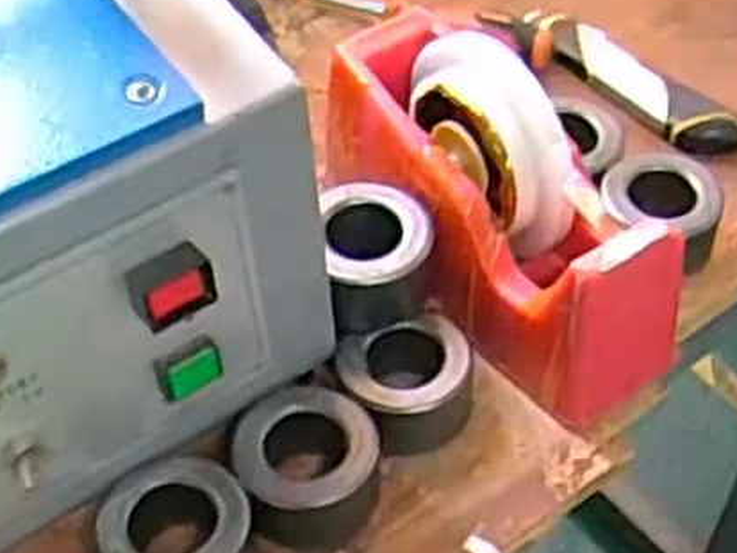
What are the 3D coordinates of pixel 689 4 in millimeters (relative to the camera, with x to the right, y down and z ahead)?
(203, -172, 755)

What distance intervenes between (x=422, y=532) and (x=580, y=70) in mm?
316

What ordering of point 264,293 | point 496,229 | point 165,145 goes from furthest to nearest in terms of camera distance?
point 496,229, point 264,293, point 165,145

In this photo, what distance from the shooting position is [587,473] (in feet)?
1.735

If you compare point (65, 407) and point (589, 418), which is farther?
point (589, 418)

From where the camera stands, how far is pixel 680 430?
4.371 ft

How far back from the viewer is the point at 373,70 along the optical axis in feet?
1.887

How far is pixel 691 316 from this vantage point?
592 millimetres

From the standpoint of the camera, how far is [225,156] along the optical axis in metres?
0.429

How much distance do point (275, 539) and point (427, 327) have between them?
0.382ft

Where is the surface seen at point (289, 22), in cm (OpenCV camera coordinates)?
(-4.8, -15.7, 75.3)

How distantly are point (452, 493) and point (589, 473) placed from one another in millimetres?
63

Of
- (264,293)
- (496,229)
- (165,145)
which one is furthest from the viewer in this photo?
(496,229)

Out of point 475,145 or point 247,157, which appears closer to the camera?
point 247,157

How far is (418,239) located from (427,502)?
0.116 m

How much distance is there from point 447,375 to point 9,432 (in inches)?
7.27

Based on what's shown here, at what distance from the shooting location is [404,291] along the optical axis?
541 millimetres

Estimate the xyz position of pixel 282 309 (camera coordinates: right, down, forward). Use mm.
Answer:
(-35, 14, 496)

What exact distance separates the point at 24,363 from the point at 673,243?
263mm

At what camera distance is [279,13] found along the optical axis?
75.5cm

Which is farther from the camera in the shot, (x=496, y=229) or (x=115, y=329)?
(x=496, y=229)

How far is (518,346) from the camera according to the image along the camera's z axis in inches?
21.13

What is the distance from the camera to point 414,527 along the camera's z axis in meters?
0.513
